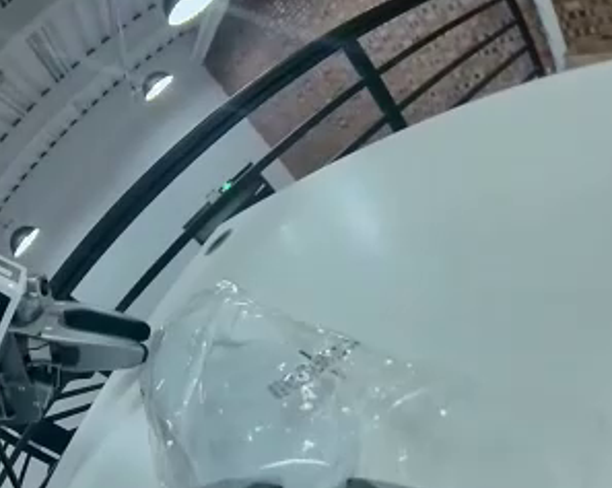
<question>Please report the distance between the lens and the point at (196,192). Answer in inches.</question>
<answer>Approximately 218.2 in.</answer>
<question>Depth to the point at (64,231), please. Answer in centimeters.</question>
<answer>Approximately 458.4 cm.</answer>
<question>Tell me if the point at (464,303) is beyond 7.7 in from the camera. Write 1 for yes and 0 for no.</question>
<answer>0</answer>
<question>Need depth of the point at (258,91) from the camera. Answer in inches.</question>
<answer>Approximately 41.6 in.</answer>
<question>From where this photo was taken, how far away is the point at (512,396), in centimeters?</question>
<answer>Approximately 9.4 cm.</answer>
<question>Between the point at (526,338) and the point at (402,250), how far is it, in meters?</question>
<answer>Approximately 0.110 m.</answer>
